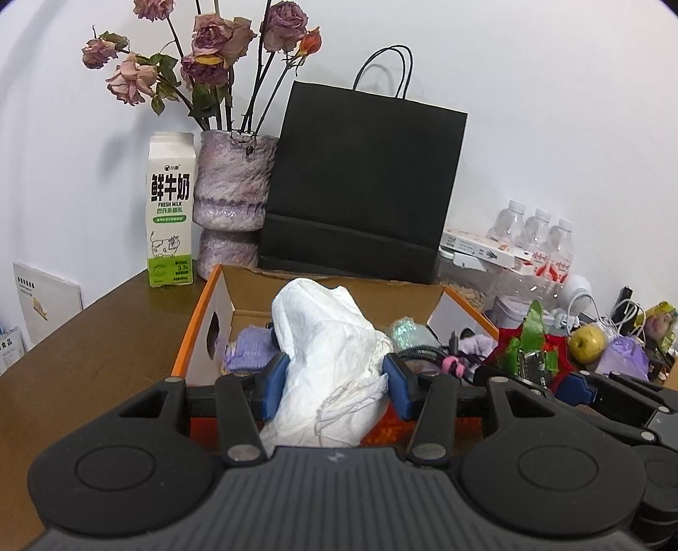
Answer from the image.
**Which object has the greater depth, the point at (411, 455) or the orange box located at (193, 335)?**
the orange box located at (193, 335)

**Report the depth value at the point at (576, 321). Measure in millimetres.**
521 mm

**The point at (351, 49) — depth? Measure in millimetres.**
438 mm

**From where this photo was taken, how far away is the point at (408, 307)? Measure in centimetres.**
45.8 cm

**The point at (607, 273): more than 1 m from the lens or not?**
no

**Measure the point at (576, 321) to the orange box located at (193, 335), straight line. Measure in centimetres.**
68.0 cm

